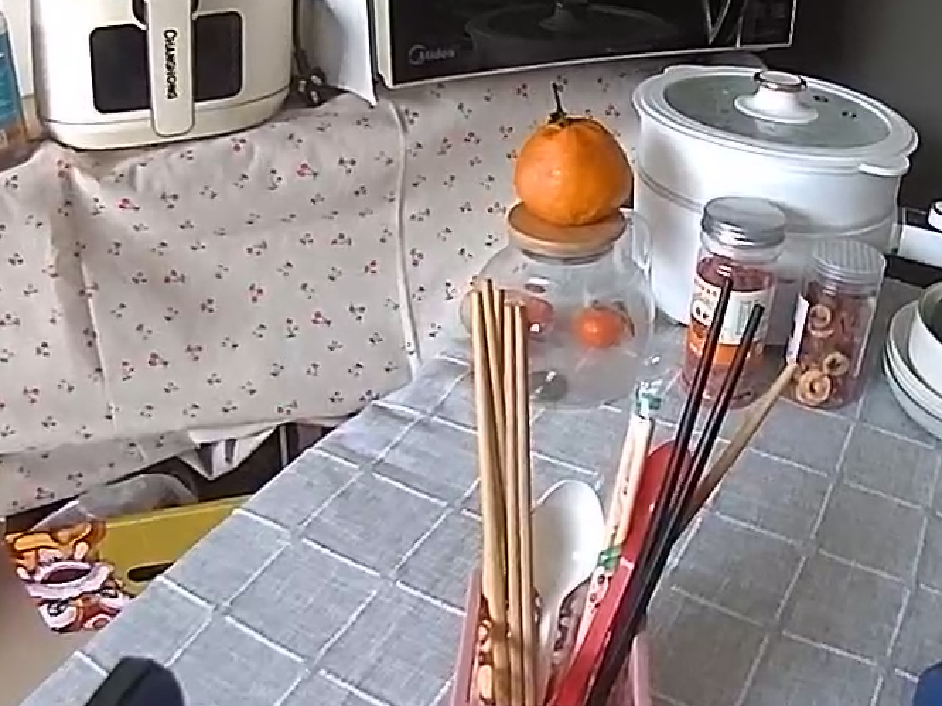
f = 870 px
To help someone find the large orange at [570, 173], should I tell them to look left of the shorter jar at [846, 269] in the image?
yes
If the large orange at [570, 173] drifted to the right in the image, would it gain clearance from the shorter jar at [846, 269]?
no
